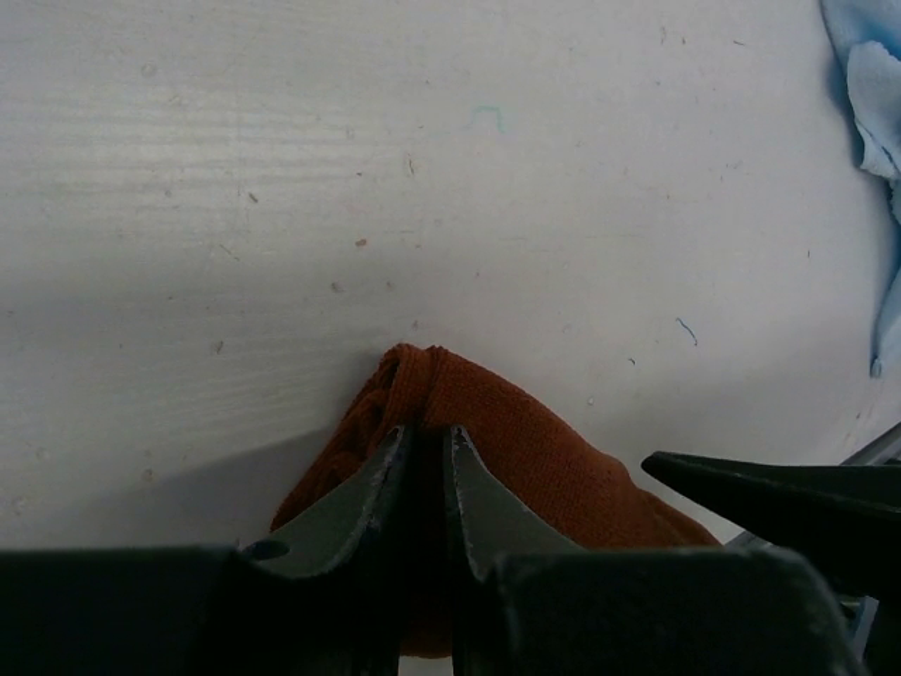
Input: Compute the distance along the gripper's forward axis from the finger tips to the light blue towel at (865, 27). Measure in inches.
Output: 10.2 inches
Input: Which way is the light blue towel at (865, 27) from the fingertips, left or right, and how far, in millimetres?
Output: 241 millimetres right
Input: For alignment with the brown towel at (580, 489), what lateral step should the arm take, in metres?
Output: 0.043 metres right
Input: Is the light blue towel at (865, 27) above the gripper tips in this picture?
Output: yes
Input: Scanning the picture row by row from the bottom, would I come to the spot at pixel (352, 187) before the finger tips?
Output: no
